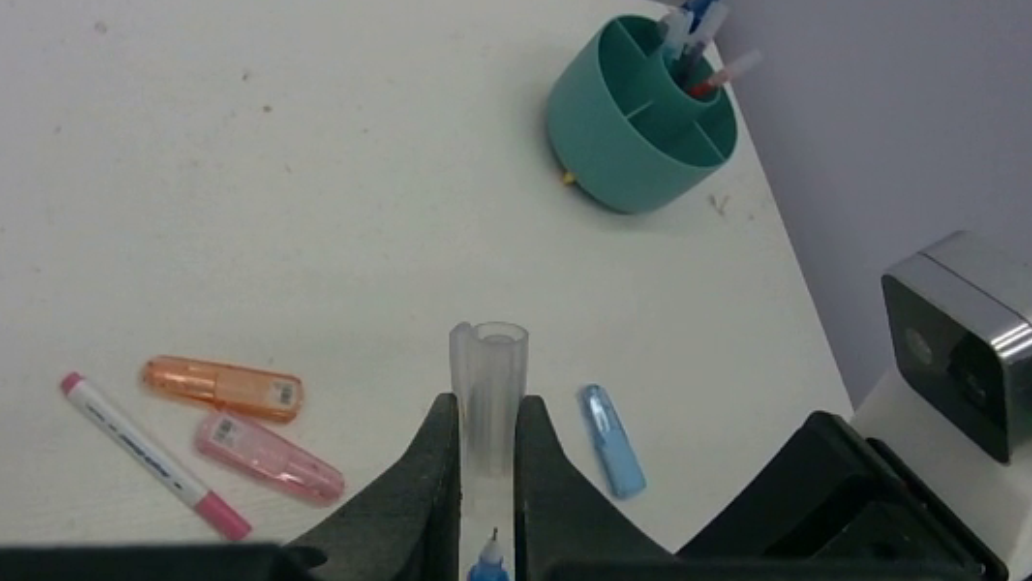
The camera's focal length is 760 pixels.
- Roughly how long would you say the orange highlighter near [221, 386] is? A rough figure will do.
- Approximately 85 millimetres.
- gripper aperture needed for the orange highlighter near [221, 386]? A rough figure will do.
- Approximately 26 millimetres.
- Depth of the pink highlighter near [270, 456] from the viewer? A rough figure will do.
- Approximately 417 millimetres.
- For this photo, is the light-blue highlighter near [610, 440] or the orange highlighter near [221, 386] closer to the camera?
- The orange highlighter.
